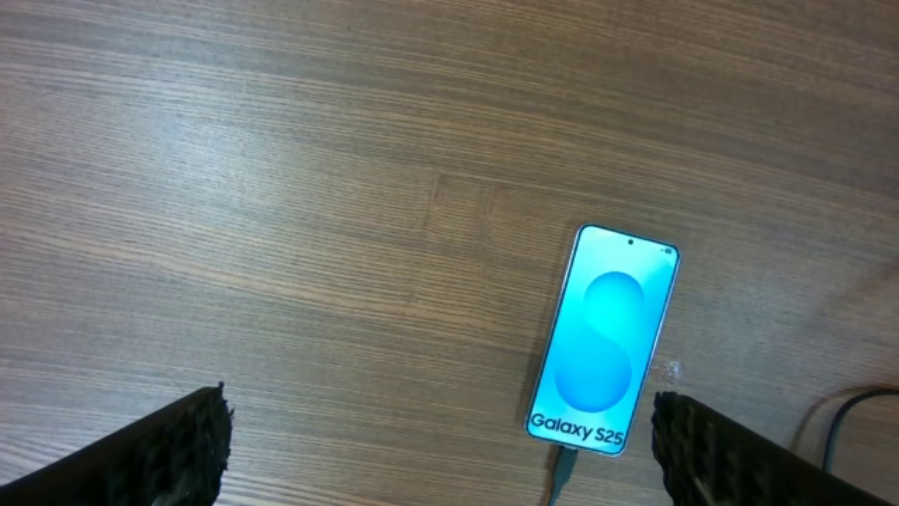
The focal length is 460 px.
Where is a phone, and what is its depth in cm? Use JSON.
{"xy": [622, 264], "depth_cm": 29.6}
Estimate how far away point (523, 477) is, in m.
0.312
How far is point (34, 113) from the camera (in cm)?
28.0
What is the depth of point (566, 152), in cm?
29.8
